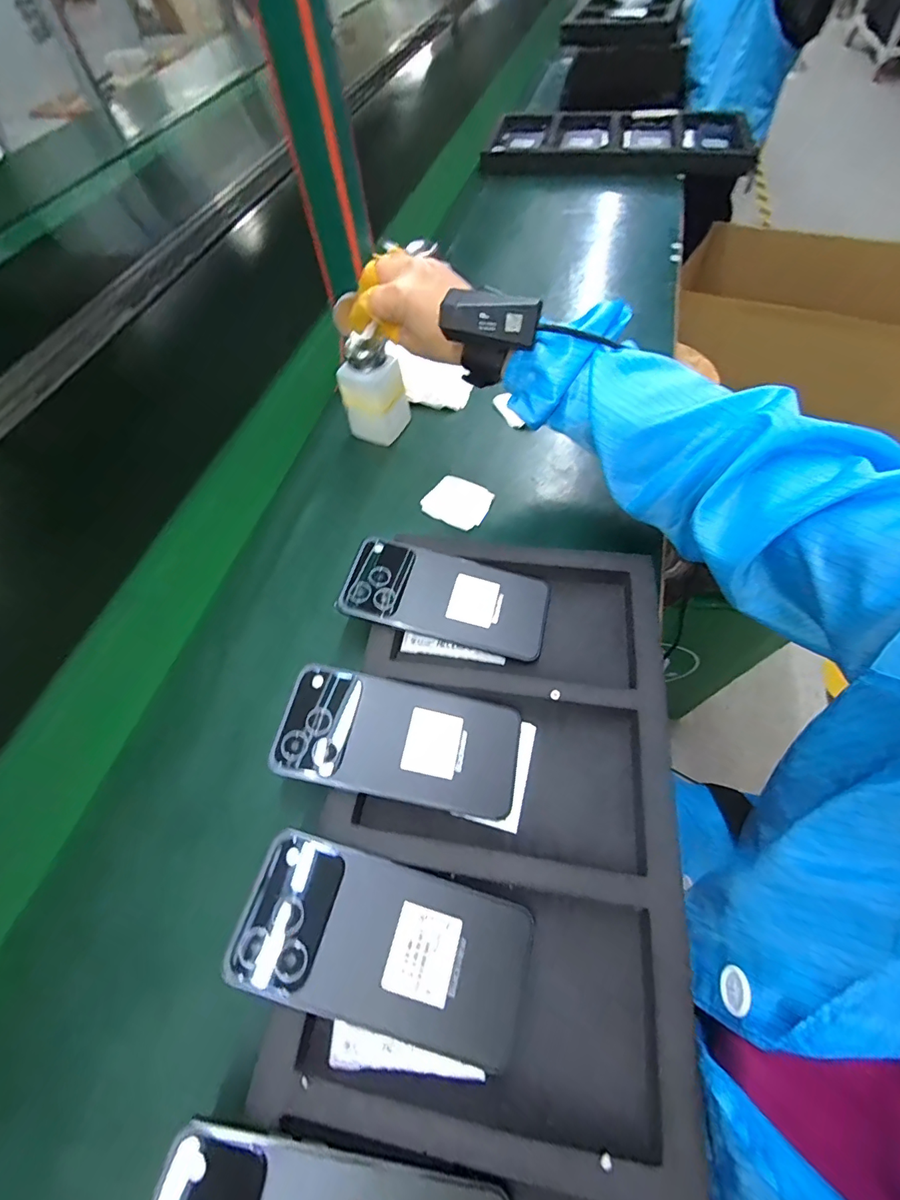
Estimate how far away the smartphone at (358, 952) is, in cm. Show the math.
Edge pixels: (246, 904), (522, 996)
True size across the view ≈ 16.4 cm
Size in pixels = sqrt((522 - 246)^2 + (996 - 904)^2) = 291 px
Focal length ≈ 480 px
Distance from the camera = focal length * true size / size in pixels = 480 * 16.4 / 291 = 27.1 cm
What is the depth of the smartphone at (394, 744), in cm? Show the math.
Edge pixels: (283, 715), (516, 770)
True size across the view ≈ 16.4 cm
Size in pixels = sqrt((516 - 283)^2 + (770 - 715)^2) = 239 px
Distance from the camera = focal length * true size / size in pixels = 480 * 16.4 / 239 = 32.9 cm
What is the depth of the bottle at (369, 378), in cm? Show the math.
Edge pixels: (353, 330), (383, 447)
True size across the view ≈ 12.1 cm
Size in pixels = sqrt((383 - 353)^2 + (447 - 330)^2) = 121 px
Distance from the camera = focal length * true size / size in pixels = 480 * 12.1 / 121 = 48.0 cm
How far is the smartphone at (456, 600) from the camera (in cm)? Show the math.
Edge pixels: (349, 570), (545, 627)
True size across the view ≈ 16.5 cm
Size in pixels = sqrt((545 - 349)^2 + (627 - 570)^2) = 204 px
Distance from the camera = focal length * true size / size in pixels = 480 * 16.5 / 204 = 38.8 cm
